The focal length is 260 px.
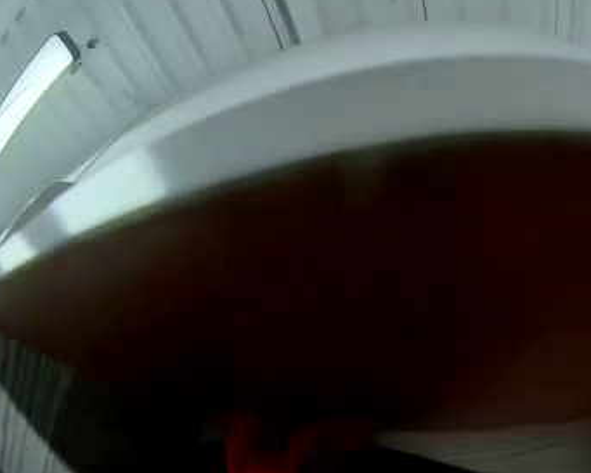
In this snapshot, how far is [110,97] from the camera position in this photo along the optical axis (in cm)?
152.3

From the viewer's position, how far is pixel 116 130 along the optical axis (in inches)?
63.78

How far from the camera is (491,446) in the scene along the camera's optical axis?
0.077 meters

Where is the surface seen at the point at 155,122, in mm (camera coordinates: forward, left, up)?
(1054, 582, 512)

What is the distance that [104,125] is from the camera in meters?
1.656

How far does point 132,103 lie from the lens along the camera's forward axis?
1.569m

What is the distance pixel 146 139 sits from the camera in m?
0.851

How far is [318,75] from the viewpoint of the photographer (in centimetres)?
62.4

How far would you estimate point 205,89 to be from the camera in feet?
3.864

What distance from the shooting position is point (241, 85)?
2.848 ft
